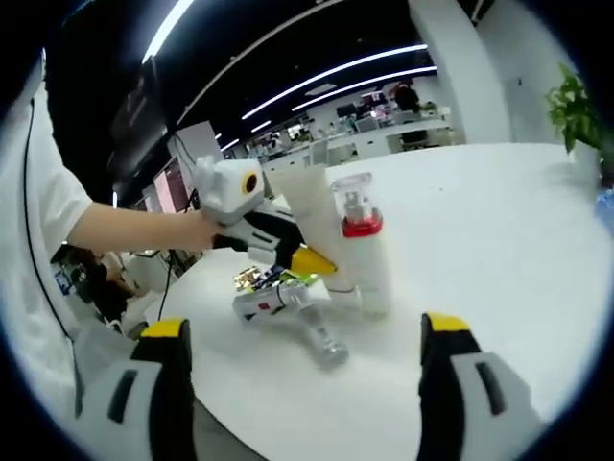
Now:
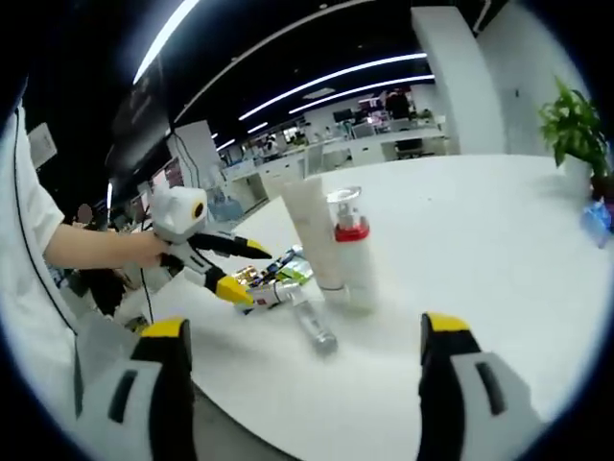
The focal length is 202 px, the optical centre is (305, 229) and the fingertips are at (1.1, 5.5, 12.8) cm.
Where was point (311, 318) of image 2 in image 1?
[318, 325]
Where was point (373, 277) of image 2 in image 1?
[386, 276]
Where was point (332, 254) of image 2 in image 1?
[340, 252]
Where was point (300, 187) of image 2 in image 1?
[301, 177]
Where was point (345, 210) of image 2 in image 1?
[354, 200]
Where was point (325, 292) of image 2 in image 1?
[334, 295]
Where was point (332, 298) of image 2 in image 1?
[341, 301]
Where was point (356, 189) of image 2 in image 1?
[365, 176]
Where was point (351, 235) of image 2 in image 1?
[361, 230]
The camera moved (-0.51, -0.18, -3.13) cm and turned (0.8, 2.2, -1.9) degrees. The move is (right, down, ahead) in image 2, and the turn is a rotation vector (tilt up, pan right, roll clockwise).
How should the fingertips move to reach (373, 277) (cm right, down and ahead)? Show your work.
Same point in image 1: (386, 276)
Lens distortion: small
Corrected for the turn = (386, 276) rotated by (-0.8, -2.2, 1.9) degrees = (376, 281)
Disparity in y = 281 - 277 = 4 px, too small to triangulate
Estimated depth ≈ 23.1 cm
Right of the camera ≈ 8.4 cm
Down from the camera ≈ 5.8 cm
From the fingertips = (right, down, depth) - fingertips = (8.4, 5.8, 23.1) - (1.1, 5.5, 12.8) = (7.3, 0.3, 10.3) cm
Would closing now pinch that exact spot? no
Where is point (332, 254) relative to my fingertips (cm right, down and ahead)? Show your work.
Same point in image 1: (340, 252)
Lens distortion: small
Corrected for the turn = (340, 252) rotated by (-0.8, -2.2, 1.9) degrees = (331, 256)
Disparity in y = 256 - 254 = 2 px, too small to triangulate
Estimated depth ≈ 24.9 cm
Right of the camera = (x - centre x) · depth / focal length = (332 - 305) · 24.9 / 202 = 3.3 cm
Down from the camera = (y - centre y) · depth / focal length = (254 - 229) · 24.9 / 202 = 3.1 cm
From the fingertips = (right, down, depth) - fingertips = (3.3, 3.1, 24.9) - (1.1, 5.5, 12.8) = (2.2, -2.4, 12.1) cm
Would closing now pinch that exact spot? no
